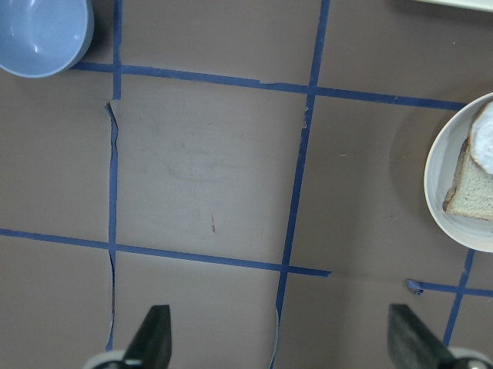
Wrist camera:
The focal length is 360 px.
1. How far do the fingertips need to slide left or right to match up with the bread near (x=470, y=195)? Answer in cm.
25.3 cm to the right
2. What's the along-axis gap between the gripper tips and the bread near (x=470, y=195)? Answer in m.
0.276 m
